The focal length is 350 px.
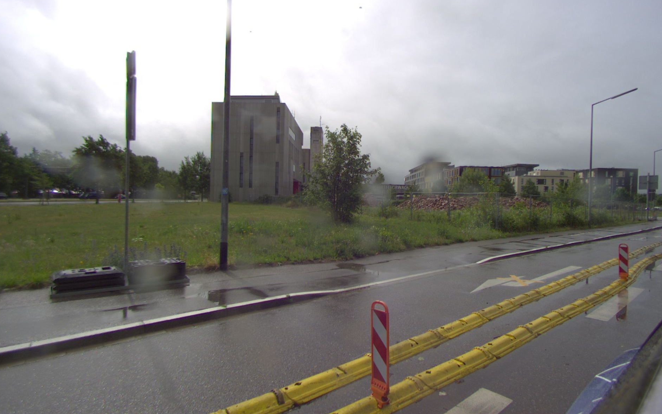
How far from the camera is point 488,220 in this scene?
16.9 metres

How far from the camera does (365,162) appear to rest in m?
18.6

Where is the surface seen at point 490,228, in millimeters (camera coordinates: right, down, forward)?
(7305, 931, 16087)

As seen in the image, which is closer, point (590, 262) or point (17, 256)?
point (17, 256)

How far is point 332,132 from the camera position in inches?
755

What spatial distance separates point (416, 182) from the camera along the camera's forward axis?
263ft

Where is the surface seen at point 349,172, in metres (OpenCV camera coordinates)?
(1.12, -2.02, 21.14)

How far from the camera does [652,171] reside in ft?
125

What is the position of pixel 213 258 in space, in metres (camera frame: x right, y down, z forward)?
(-2.51, 1.05, 7.44)

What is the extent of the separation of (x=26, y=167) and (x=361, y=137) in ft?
263

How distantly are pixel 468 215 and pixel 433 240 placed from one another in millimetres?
7788

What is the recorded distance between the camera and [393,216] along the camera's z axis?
2551cm

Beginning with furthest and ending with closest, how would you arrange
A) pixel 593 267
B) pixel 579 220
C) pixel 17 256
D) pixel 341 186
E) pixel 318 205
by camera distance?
pixel 579 220, pixel 341 186, pixel 318 205, pixel 593 267, pixel 17 256

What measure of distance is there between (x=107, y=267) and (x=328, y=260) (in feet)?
15.6

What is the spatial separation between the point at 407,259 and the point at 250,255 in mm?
4088

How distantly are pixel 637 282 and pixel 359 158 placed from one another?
12981mm

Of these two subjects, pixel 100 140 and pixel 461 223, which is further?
pixel 100 140

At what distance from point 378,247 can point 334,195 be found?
842 centimetres

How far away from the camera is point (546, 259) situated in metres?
9.88

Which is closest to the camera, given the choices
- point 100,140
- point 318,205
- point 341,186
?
point 318,205

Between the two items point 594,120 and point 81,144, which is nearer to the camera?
point 594,120

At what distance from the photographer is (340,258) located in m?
8.99

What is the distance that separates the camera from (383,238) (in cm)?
1092
